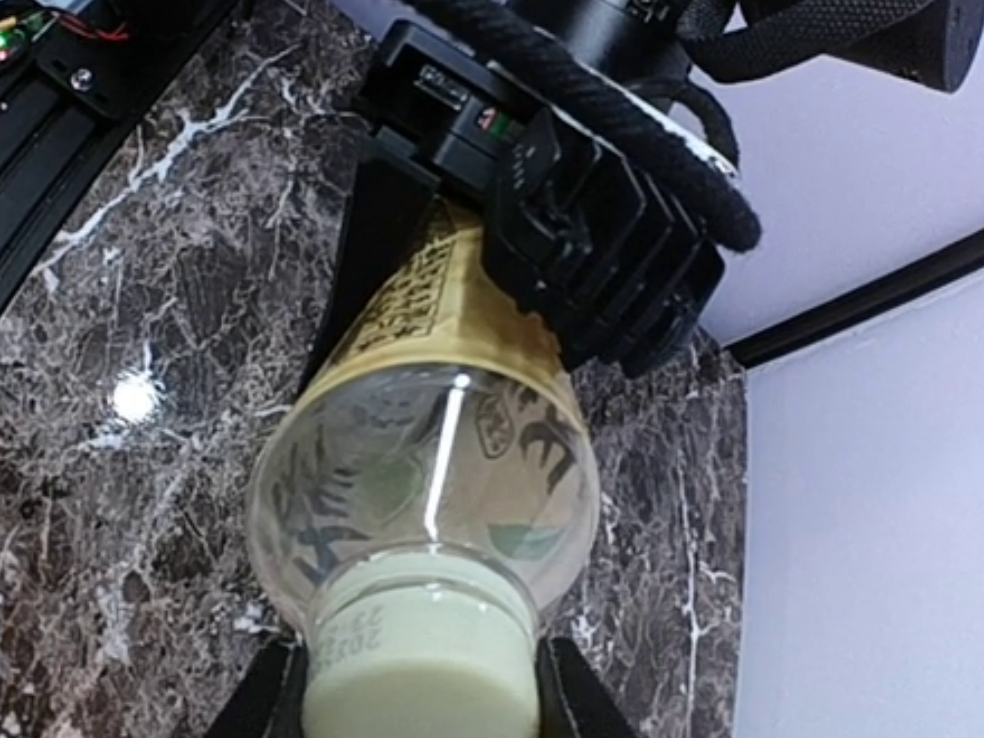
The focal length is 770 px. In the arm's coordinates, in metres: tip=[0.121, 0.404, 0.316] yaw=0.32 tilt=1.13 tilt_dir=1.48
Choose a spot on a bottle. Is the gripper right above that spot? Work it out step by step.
Bottle: pixel (423, 499)
Going straight down, the gripper lands at: (422, 672)
Gap right in the picture ≈ 0.000 m
Gap up in the picture ≈ 0.025 m
Picture right, in the arm's axes = (cos(yaw), sin(yaw)) = (cos(0.32), sin(0.32)) = (0.949, 0.315)
Picture up, in the arm's axes = (-sin(yaw), cos(yaw)) = (-0.315, 0.949)
Move = gap right × picture right + gap up × picture up = 0.000 × (0.949, 0.315) + 0.025 × (-0.315, 0.949) = (-0.008, 0.024) m
Target = tip + move = (0.121, 0.404) + (-0.008, 0.024) = (0.113, 0.428) m
Length of the move = √((-0.008)² + 0.024²) = 0.025 m
Lined up (within 0.02 m)? 0.025 ≥ 0.02, so no
